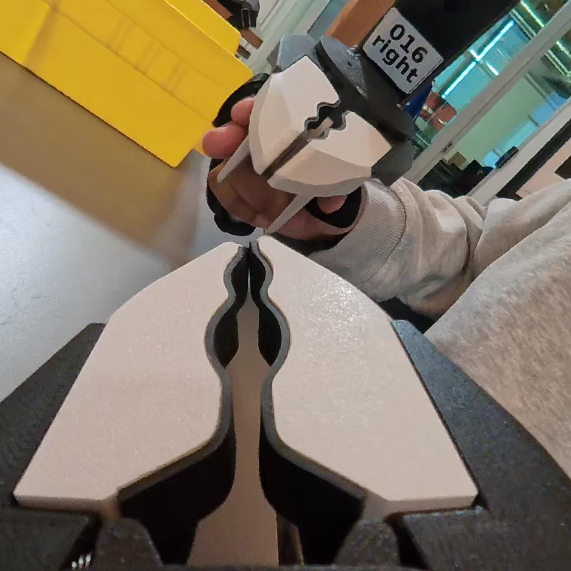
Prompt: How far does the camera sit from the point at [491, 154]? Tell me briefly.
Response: 4700mm from the camera.

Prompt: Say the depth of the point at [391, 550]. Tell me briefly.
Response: About 59mm from the camera.

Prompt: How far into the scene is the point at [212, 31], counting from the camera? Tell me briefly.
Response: Around 515mm.

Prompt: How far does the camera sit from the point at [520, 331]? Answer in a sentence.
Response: Its depth is about 304mm.

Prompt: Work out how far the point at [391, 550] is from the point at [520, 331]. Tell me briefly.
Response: About 277mm, straight-line.

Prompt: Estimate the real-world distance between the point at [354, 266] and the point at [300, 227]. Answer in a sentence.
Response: I get 82mm.

